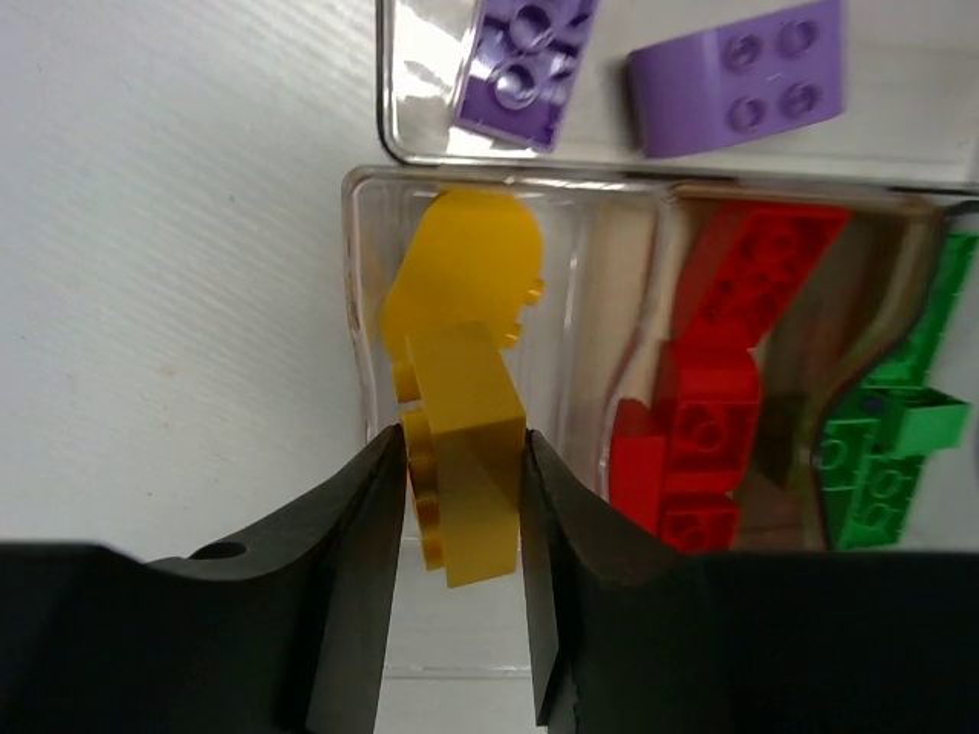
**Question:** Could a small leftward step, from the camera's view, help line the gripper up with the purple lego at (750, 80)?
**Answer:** No.

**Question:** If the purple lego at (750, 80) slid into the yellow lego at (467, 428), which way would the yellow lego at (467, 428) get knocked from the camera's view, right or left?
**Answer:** Left.

